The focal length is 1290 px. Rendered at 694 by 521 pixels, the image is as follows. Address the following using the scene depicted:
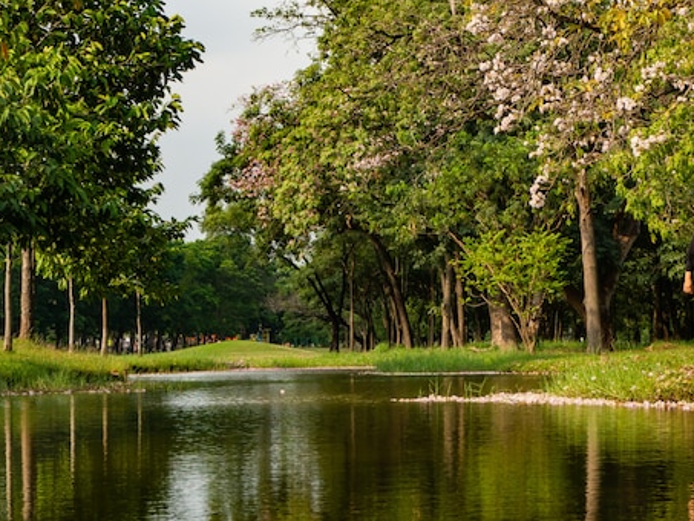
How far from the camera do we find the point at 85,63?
104 feet

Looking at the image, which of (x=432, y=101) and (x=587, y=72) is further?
(x=432, y=101)

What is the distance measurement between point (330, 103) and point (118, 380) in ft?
31.2

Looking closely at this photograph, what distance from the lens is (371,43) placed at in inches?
1146

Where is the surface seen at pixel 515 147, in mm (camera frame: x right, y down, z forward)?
(5429, -3629, 41437)

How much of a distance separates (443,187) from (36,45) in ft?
44.8

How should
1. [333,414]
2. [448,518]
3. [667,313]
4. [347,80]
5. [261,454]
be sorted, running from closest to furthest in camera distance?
1. [448,518]
2. [261,454]
3. [333,414]
4. [347,80]
5. [667,313]

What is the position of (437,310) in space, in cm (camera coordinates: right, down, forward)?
(445, 245, 6332)

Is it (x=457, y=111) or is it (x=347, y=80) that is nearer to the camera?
(x=457, y=111)

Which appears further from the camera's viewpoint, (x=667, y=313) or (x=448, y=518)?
(x=667, y=313)

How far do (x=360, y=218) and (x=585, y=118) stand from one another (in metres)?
29.7

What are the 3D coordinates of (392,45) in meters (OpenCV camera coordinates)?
(1.04, -4.86, 29.13)

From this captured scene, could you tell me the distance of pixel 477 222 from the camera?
4848 centimetres

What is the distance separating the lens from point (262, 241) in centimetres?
6554

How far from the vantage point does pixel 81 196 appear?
69.9ft

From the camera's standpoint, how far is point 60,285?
44.9 metres

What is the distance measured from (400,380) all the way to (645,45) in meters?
14.5

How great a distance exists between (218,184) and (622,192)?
38289mm

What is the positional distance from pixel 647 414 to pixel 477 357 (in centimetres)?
2246

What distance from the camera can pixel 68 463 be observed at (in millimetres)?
12569

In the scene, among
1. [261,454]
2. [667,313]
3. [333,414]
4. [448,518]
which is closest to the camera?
[448,518]

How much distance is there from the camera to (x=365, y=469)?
1142cm

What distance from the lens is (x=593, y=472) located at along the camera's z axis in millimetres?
10777
